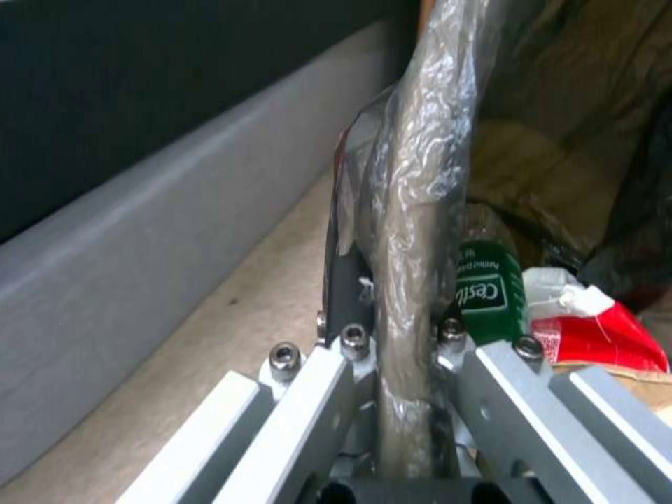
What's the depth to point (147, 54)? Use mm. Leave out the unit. 309
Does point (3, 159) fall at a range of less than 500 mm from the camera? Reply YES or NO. YES
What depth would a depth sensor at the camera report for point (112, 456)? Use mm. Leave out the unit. 379
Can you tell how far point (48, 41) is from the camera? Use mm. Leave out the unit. 255
